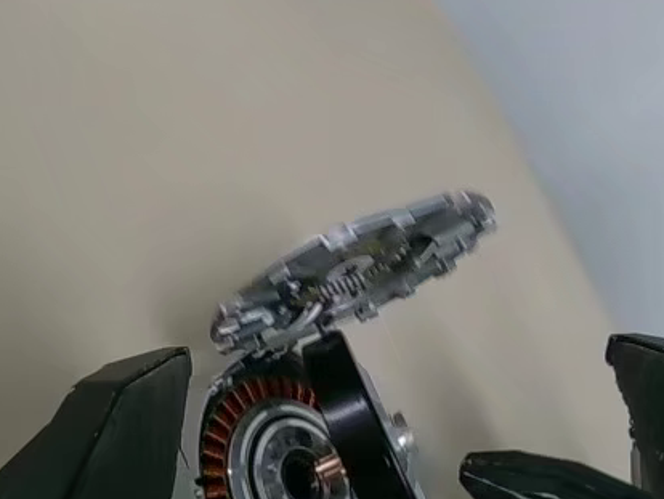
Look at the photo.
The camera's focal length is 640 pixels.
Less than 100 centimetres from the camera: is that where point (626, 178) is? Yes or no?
yes

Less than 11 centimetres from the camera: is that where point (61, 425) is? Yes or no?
yes

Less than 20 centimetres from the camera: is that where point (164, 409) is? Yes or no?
yes

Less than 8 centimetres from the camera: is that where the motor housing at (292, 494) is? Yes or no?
no

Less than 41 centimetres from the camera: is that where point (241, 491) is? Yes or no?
yes

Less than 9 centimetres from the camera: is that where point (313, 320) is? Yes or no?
no

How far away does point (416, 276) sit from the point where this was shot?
18.6 centimetres

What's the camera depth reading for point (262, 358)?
20.0 centimetres

